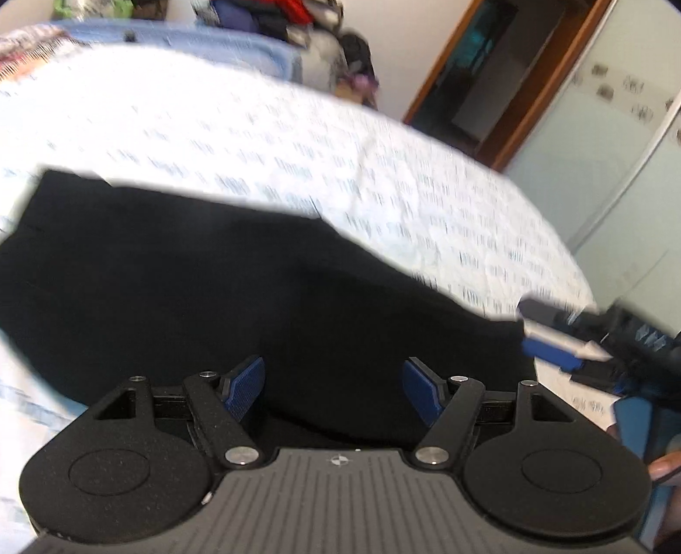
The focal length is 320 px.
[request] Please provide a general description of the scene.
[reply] A black garment lies spread across a bed covered with a white patterned sheet, with parts of a black and blue gripper visible in the foreground. Behind the bed are a pile of assorted items, a wood-framed doorway and pale frosted panels. Part of a second gripper and a person's fingers appear at the right edge.
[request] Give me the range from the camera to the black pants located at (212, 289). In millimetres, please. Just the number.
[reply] 217
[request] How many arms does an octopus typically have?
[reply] Eight arms
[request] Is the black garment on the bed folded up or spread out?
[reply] The black garment is spread out.
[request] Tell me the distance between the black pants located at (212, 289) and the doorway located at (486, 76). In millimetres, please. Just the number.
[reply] 4195
